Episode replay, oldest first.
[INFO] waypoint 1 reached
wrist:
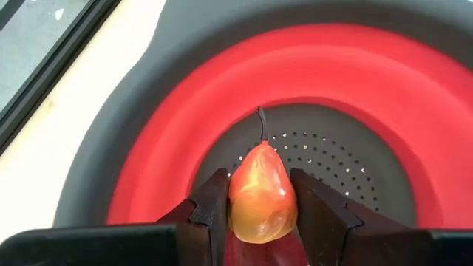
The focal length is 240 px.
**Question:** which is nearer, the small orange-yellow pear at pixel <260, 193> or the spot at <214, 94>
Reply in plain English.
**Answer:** The small orange-yellow pear at pixel <260, 193> is in front.

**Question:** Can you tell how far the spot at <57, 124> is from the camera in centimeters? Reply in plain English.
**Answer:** I'd estimate 32 centimeters.

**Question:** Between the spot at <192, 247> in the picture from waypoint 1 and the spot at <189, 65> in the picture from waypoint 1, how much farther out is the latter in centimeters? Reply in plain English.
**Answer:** Around 4 centimeters deeper.

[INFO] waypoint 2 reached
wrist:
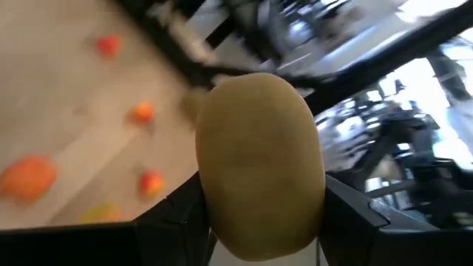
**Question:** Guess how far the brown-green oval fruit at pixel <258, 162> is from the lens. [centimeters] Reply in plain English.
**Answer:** Close to 8 centimeters.

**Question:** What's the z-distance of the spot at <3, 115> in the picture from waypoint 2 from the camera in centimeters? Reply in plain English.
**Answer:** Roughly 25 centimeters.

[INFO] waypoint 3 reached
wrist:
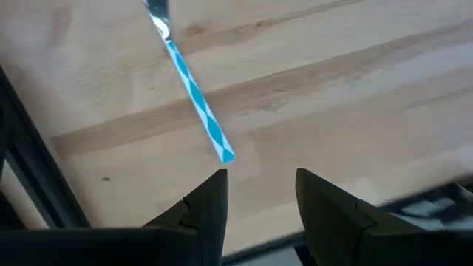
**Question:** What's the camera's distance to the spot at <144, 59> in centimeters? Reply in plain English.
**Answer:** Looks like 20 centimeters.

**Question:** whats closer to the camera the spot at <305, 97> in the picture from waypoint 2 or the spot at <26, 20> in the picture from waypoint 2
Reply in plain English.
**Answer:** The spot at <26, 20> in the picture from waypoint 2.

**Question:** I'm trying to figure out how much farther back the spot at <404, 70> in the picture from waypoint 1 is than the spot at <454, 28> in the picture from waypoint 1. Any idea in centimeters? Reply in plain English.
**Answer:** Roughly 2 centimeters.

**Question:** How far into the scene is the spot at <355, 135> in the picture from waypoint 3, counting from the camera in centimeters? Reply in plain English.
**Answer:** About 26 centimeters.

